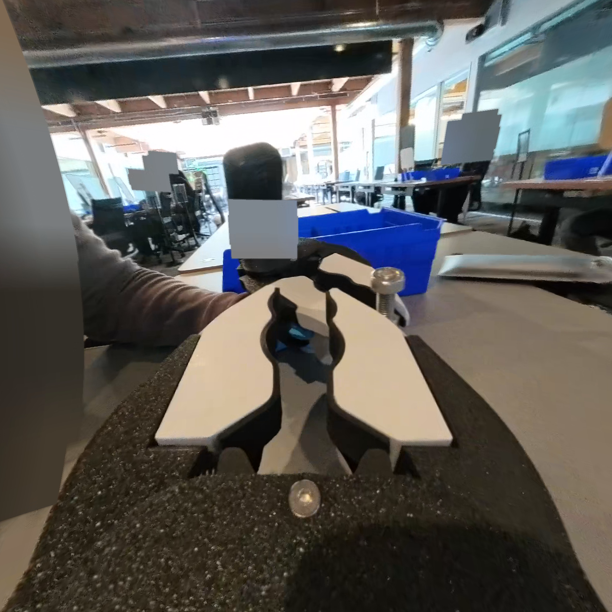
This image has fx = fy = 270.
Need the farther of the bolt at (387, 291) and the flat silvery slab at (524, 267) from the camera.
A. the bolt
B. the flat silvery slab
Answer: B
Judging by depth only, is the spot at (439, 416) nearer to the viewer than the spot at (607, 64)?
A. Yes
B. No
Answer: A
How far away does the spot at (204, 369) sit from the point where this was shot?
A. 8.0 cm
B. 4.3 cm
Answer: A
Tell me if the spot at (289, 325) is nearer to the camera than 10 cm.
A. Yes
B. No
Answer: B
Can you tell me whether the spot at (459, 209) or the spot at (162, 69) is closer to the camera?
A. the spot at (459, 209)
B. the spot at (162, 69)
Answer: A
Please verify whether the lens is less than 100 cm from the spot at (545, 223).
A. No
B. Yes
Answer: A
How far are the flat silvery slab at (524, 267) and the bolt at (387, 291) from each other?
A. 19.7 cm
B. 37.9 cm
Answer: B
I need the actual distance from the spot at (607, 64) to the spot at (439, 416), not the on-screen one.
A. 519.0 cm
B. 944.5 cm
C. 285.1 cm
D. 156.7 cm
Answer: A
